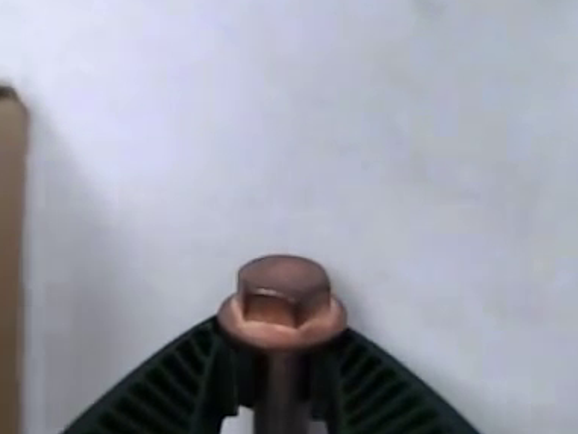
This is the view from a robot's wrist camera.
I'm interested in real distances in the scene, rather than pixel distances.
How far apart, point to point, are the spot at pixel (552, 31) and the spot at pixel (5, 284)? 106 mm
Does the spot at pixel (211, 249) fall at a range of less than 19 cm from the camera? Yes
